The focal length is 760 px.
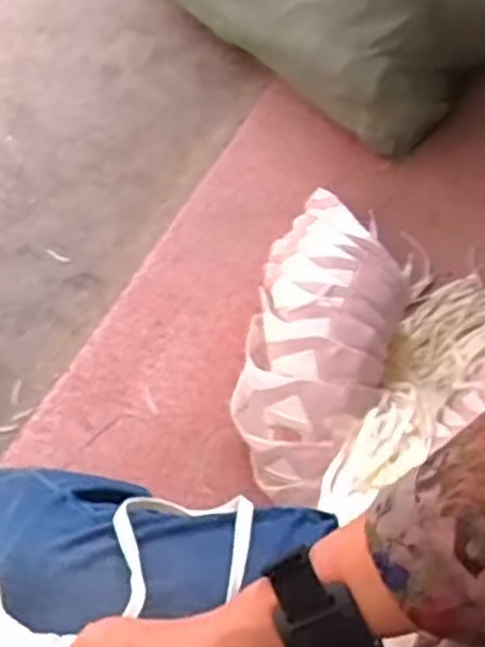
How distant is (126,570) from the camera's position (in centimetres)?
45.6

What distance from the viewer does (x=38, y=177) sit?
46.33 inches

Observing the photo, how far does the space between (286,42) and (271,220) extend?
0.277 meters

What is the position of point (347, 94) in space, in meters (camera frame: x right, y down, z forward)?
(0.152, -0.338, 1.124)

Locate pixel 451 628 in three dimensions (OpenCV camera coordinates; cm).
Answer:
(8.8, 12.9, 33.8)

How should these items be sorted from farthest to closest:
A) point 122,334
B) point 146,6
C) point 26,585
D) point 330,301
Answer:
1. point 146,6
2. point 122,334
3. point 330,301
4. point 26,585

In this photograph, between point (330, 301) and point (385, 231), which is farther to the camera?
point (385, 231)

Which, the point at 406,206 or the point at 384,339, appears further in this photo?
the point at 406,206

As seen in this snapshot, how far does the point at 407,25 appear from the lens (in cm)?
106.9

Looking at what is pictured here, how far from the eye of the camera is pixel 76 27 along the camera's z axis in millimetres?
1373

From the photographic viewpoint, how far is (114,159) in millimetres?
1207

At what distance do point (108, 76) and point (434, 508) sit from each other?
111.2 centimetres

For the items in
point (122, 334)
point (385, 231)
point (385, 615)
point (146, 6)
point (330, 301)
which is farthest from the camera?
point (146, 6)

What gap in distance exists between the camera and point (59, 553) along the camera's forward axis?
0.467 meters

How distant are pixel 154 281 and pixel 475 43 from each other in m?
0.599

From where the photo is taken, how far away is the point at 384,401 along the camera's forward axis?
0.914 metres

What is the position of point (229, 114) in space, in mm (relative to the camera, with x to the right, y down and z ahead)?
(-23, -342, 1232)

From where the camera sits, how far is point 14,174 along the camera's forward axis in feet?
3.827

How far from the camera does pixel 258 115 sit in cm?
122.1

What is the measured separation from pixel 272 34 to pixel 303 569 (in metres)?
0.987

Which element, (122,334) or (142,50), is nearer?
(122,334)

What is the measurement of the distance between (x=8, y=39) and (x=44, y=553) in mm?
1121

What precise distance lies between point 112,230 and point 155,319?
180 millimetres
